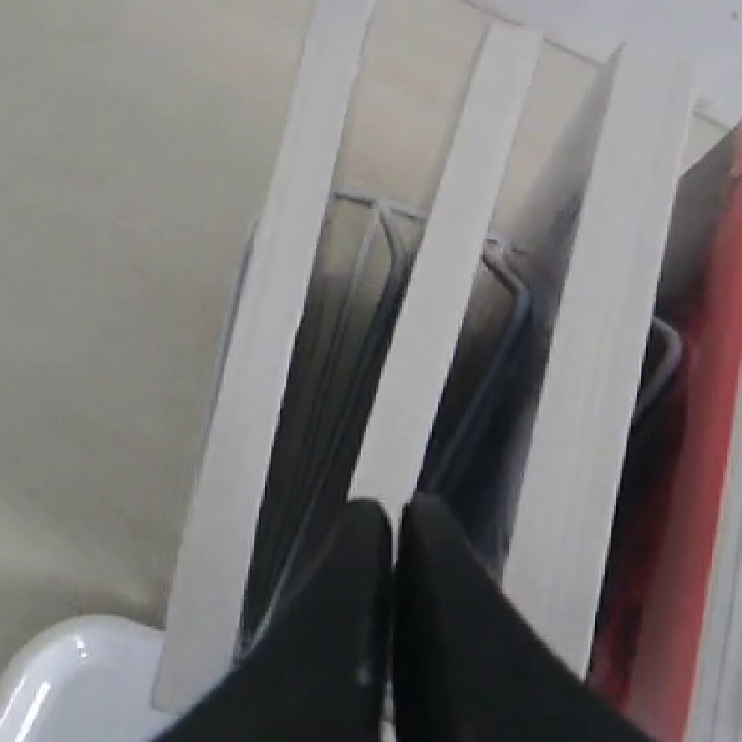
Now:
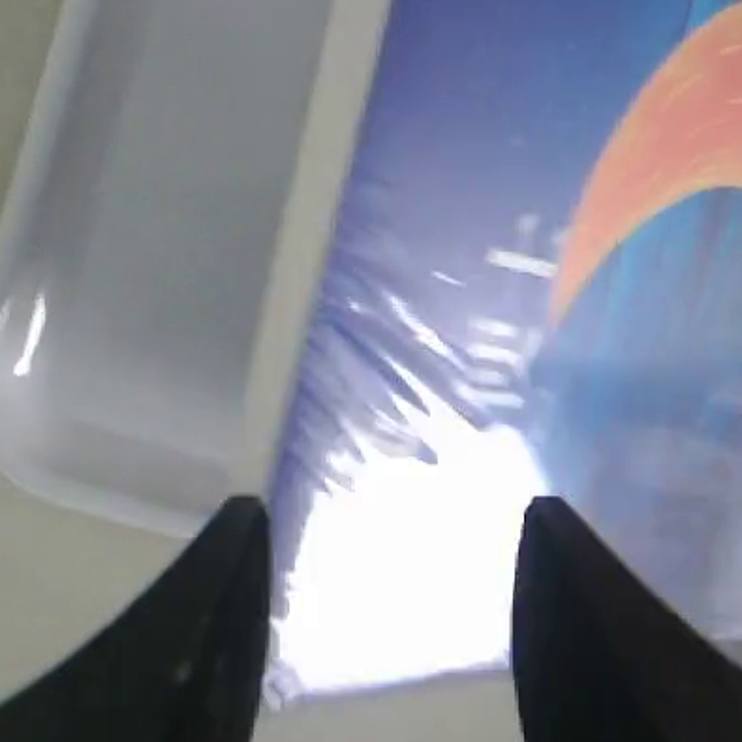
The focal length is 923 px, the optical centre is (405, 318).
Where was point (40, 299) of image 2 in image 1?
out of view
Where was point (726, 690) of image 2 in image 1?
on the gripper
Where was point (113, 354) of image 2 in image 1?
out of view
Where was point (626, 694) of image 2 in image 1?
on the gripper
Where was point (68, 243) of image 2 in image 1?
out of view
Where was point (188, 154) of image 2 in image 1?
out of view
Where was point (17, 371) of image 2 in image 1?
out of view
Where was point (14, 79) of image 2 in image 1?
out of view
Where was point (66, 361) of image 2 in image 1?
out of view
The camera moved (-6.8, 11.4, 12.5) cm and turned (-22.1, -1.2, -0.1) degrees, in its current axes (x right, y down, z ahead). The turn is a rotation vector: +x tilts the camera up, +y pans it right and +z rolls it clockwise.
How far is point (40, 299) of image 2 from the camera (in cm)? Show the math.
Match in image 1: out of view, so can't triangulate
Estimated depth: about 23.7 cm
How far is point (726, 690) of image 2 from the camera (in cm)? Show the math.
Match in image 1: it moves with the camera, so can't triangulate
Estimated depth: about 7.7 cm
